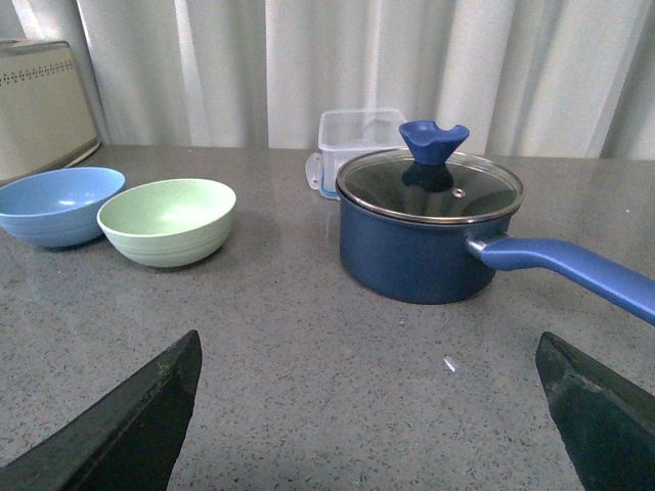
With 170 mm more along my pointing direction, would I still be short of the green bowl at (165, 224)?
yes

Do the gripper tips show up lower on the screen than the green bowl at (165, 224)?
yes

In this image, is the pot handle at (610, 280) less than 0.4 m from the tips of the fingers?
yes

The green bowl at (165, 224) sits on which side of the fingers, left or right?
left

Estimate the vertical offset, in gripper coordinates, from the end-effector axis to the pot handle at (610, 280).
65 mm down

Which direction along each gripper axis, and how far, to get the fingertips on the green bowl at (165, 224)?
198 mm left; 141 mm down; 348 mm forward

